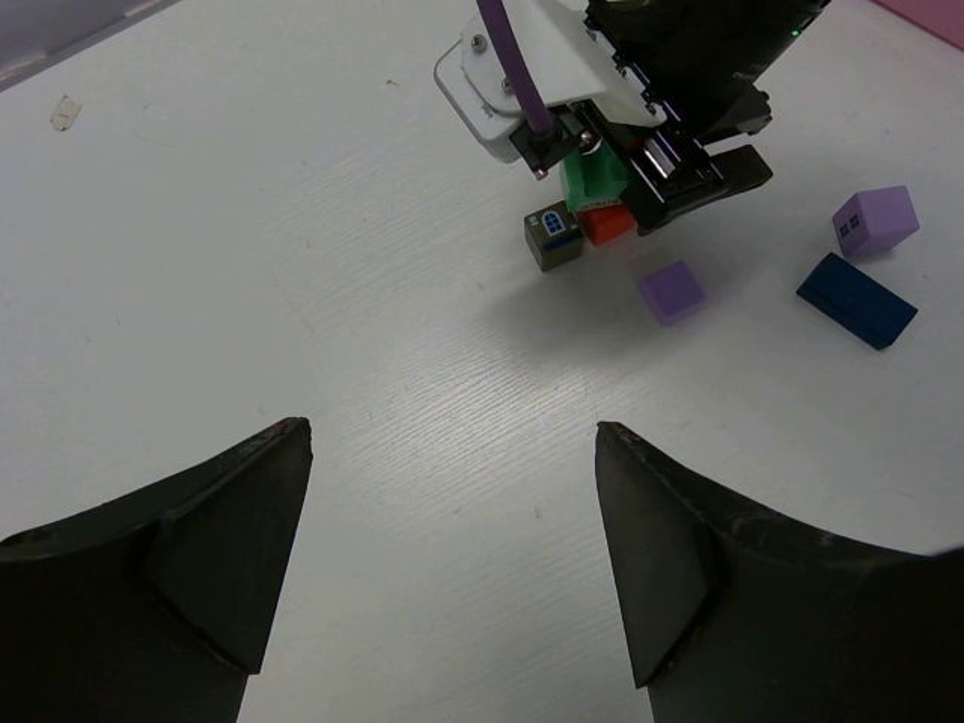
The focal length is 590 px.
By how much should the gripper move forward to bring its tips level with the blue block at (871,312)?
16.7 cm from the fingertips.

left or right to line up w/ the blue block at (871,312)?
Going by the photo, right.

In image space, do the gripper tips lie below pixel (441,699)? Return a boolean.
False.

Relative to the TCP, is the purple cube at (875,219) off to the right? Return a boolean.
true

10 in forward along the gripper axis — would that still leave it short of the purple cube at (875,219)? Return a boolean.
false

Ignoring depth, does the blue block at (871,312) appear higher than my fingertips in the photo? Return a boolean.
True.

